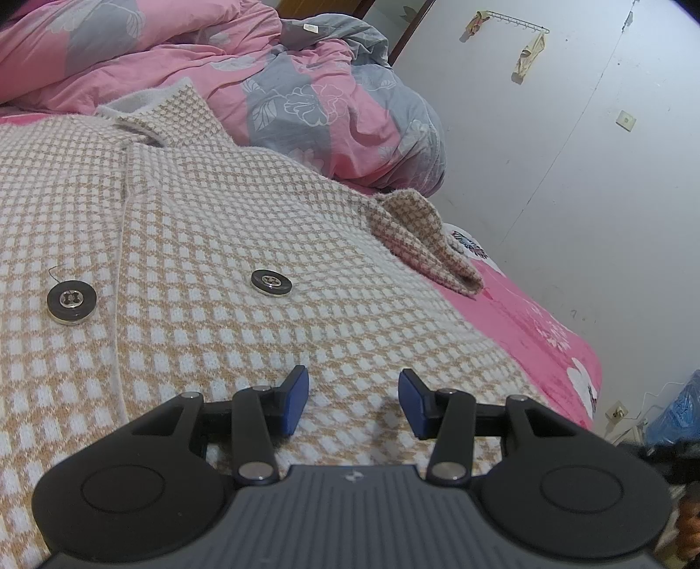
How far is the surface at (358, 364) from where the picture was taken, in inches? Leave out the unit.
6.9

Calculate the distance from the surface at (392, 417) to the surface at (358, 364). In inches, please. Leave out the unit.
1.4

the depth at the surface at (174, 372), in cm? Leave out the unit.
11.6

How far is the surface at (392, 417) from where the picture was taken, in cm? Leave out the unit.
15.1

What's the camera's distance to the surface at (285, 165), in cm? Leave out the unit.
35.6

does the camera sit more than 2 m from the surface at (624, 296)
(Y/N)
N

